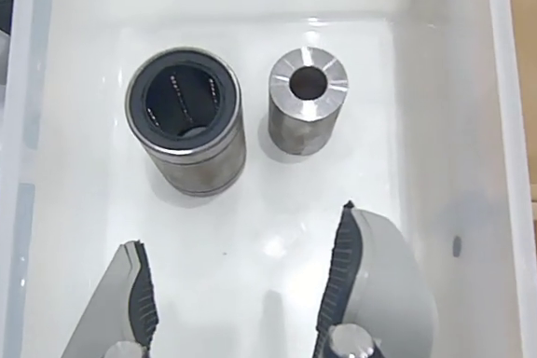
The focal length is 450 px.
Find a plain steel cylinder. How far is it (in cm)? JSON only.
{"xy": [309, 83], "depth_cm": 21.8}
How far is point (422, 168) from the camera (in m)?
0.243
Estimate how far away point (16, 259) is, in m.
0.163
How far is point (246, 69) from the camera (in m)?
0.268
